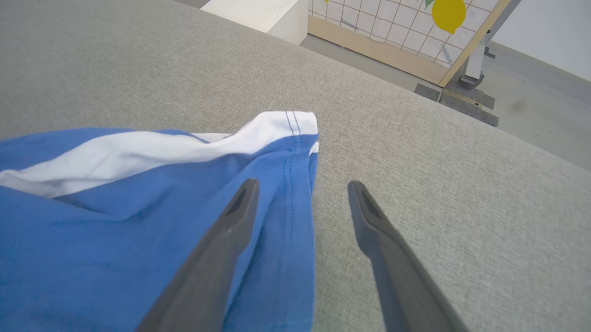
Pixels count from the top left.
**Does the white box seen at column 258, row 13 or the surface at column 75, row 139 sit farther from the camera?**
the white box seen at column 258, row 13

